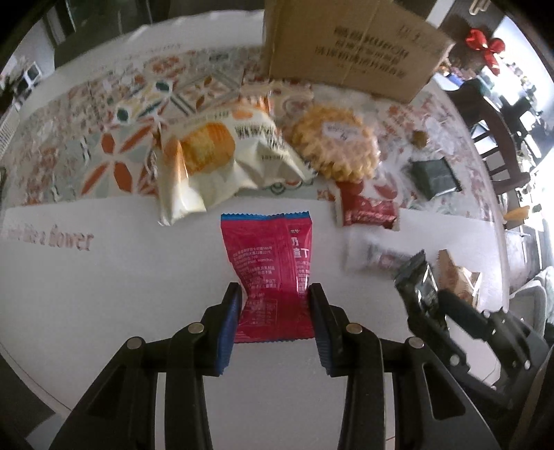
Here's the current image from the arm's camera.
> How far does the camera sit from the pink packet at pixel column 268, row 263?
approximately 0.12 meters
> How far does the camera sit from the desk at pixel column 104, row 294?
approximately 0.14 meters
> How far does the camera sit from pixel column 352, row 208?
approximately 0.17 meters
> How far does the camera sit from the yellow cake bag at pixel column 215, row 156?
approximately 0.13 meters
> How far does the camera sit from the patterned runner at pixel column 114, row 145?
approximately 0.18 meters
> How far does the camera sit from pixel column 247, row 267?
approximately 0.12 meters
